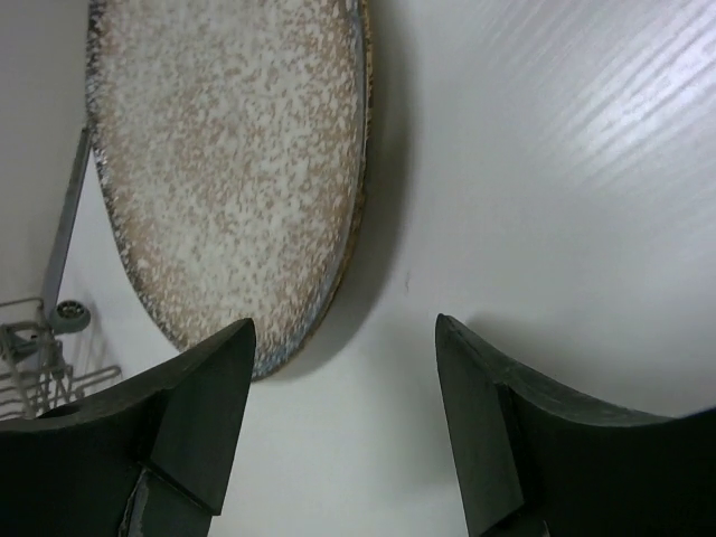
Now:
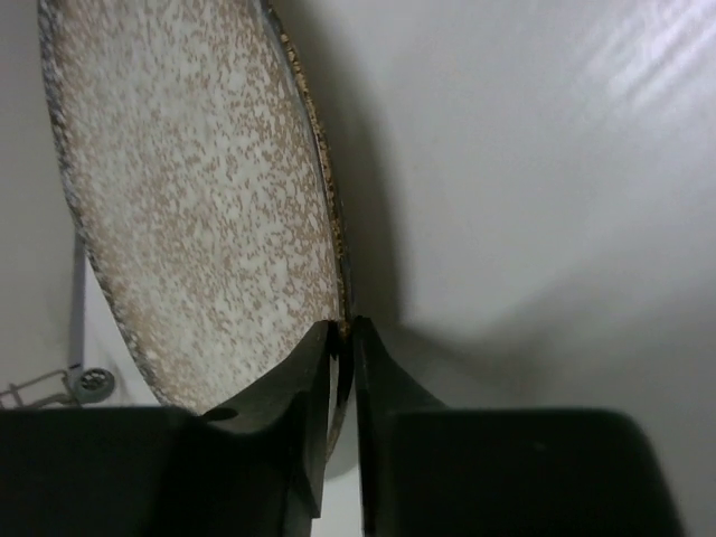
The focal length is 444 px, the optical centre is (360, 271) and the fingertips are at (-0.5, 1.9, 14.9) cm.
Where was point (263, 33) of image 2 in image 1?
out of view
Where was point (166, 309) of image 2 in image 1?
[169, 217]
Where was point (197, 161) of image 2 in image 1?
[237, 73]
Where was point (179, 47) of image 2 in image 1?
out of view
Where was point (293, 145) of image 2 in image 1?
[337, 58]
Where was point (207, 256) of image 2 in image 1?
[227, 162]
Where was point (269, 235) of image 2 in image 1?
[296, 138]
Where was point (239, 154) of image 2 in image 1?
[282, 67]
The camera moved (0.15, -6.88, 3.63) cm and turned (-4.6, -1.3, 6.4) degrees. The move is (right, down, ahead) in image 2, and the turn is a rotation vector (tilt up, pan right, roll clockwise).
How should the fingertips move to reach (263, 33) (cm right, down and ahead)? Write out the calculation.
Same point in image 1: out of view, so can't triangulate
Depth by eye ≈ 13.2 cm
Right of the camera = (x - centre x) × depth / focal length = (263 - 360) × 13.2 / 444 = -2.9 cm
Down from the camera = (y - centre y) × depth / focal length = (33 - 271) × 13.2 / 444 = -7.1 cm
From the fingertips = (right, down, depth) - fingertips = (-2.9, -7.1, 13.2) - (-0.5, 1.9, 14.9) = (-2.4, -9.0, -1.7) cm
Between the fingers? no
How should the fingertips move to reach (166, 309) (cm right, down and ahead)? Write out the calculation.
Same point in image 1: (169, 217)
Lens distortion: small
Corrected for the turn = (169, 217) rotated by (4.6, 1.3, -6.4) degrees = (172, 202)
Parallax in y = 202 - 309 = -107 px
Pixels from centre = 202 - 271 = -69 px
Depth = (focal length × move down - pixels from centre × move ahead) / parallax = (444 × (-6.88) - (-69) × 3.63) / (-107) = (-3054.72 - (-250.47)) / (-107) = -2804.25 / (-107) = 26.2 cm
Right of the camera = (x - centre x) × depth / focal length = (166 - 360) × 26.2 / 444 = -11.4 cm
Down from the camera = (y - centre y) × depth / focal length = (309 - 271) × 26.2 / 444 = 2.2 cm
From the fingertips = (right, down, depth) - fingertips = (-11.4, 2.2, 26.2) - (-0.5, 1.9, 14.9) = (-10.9, 0.3, 11.3) cm
Between the fingers? no
